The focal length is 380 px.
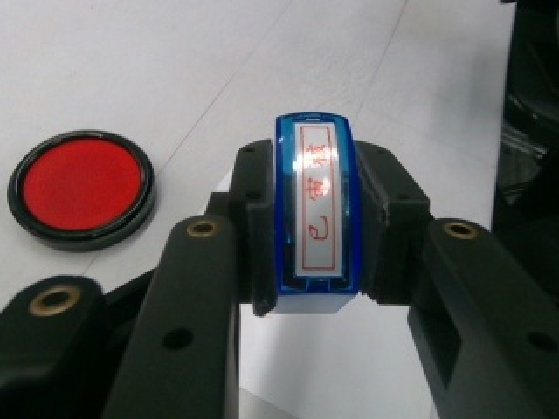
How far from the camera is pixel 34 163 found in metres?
0.195

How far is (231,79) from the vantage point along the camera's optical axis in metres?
0.268

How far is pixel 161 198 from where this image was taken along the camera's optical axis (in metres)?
0.212

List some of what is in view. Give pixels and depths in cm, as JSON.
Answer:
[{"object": "blue stamp", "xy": [317, 217], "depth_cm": 9.9}]

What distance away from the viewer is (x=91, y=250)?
0.189 metres

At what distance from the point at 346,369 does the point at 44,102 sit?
0.231m

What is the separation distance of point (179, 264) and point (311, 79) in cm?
24.3

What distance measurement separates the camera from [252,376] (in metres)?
0.174

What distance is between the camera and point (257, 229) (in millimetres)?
87

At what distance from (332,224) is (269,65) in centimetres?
21.5

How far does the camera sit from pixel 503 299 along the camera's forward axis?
6.0 cm

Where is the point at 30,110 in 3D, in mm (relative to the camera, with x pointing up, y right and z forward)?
(59, -148, 226)

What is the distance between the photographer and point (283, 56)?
0.290 meters

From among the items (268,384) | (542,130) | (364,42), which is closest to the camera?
(268,384)

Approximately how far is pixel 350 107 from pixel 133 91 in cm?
14.9

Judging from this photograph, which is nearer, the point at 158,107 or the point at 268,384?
the point at 268,384

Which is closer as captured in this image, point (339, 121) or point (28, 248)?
point (339, 121)

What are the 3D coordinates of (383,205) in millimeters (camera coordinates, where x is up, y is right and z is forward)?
(1, 24, 85)
